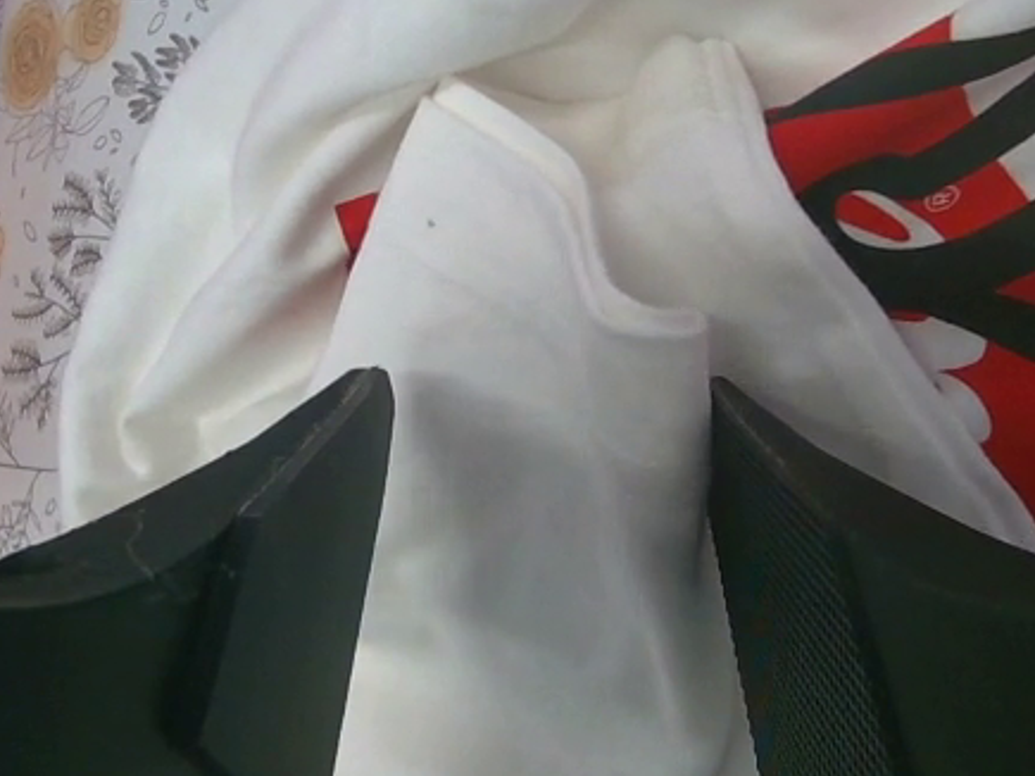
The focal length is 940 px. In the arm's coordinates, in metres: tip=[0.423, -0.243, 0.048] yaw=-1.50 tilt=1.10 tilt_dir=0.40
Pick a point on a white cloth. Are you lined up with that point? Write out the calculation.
White cloth: at (541, 251)
Where the gripper would land if it went straight down: (542, 397)
Error right in the image ≈ 0.002 m
Error up in the image ≈ 0.023 m
Image right, in the arm's axes = (cos(yaw), sin(yaw)) = (cos(-1.50), sin(-1.50)) = (0.071, -0.997)
Image up, in the arm's axes = (-sin(yaw), cos(yaw)) = (0.997, 0.071)
Move = error right × image right + error up × image up = 0.002 × (0.071, -0.997) + 0.023 × (0.997, 0.071) = (0.023, 0.000) m
Target = tip + move = (0.423, -0.243) + (0.023, 0.000) = (0.446, -0.243) m
Length of the move = √(0.023² + 0.000²) = 0.023 m
Lined up (within 0.02 m)? 0.023 ≥ 0.02, so no
